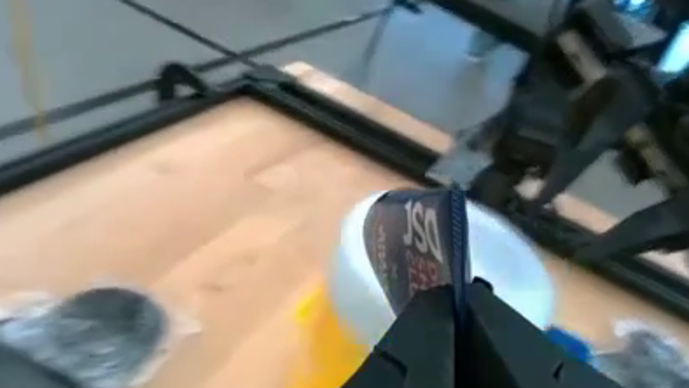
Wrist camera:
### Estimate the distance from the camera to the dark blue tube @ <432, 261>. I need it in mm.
Close to 107 mm.

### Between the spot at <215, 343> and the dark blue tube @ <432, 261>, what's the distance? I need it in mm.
377 mm

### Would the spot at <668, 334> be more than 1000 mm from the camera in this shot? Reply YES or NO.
NO

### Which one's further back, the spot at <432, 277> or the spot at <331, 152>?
the spot at <331, 152>

